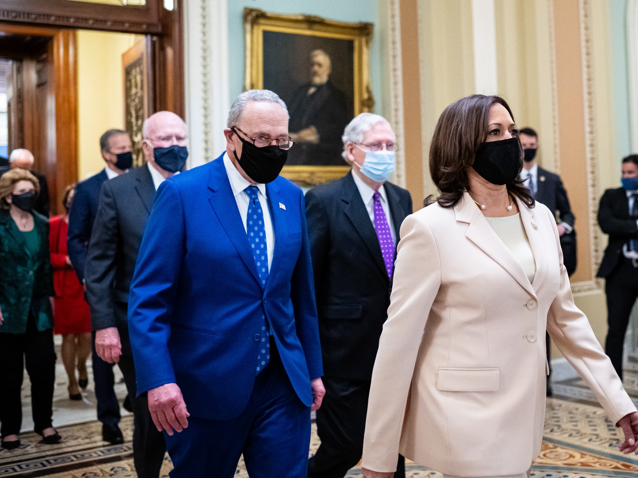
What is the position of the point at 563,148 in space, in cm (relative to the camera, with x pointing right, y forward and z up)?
(247, 754, 92)

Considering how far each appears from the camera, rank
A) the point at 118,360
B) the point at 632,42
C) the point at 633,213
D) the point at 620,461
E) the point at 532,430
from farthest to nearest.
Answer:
the point at 632,42 → the point at 633,213 → the point at 620,461 → the point at 118,360 → the point at 532,430

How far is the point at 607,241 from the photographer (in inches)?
294

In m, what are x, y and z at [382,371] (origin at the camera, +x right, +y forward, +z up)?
(0.18, 2.06, -0.37)

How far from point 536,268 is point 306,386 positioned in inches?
35.1

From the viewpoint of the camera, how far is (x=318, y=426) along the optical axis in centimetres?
339

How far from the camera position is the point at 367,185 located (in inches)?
144

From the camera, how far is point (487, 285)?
79.4 inches

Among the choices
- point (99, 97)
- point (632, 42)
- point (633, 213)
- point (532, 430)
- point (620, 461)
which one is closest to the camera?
point (532, 430)

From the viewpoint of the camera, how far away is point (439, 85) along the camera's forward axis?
740 centimetres

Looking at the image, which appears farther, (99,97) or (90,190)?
(99,97)

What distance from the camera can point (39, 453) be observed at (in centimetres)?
498

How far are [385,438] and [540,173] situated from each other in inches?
191

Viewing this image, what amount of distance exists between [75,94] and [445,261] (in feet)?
30.2

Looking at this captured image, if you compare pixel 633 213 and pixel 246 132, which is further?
pixel 633 213

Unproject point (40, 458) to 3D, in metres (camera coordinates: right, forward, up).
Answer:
(-1.80, 4.85, -1.42)

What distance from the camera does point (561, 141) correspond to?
7.52m

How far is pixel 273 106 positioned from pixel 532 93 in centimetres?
544

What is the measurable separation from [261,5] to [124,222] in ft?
12.8

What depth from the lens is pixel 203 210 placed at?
2.46 meters

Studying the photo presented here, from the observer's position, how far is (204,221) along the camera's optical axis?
2.45 meters

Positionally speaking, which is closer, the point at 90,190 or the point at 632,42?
the point at 90,190

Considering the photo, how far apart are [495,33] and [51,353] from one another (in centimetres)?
497
